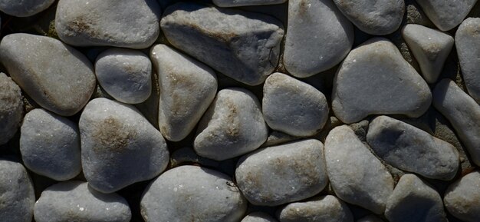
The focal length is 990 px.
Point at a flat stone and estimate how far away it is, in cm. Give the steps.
Pixel: (378, 84)
Edge pixels: (333, 81), (428, 87)
Size in pixels = sqrt((428 - 333)^2 + (87 - 81)^2) = 95 px
Physical size ≈ 16.0 cm
Depth = focal length * physical size / size in pixels = 990 * 16.0 / 95 = 166.7 cm
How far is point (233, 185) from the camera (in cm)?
171.3
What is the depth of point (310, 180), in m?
1.679
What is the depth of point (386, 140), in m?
1.686
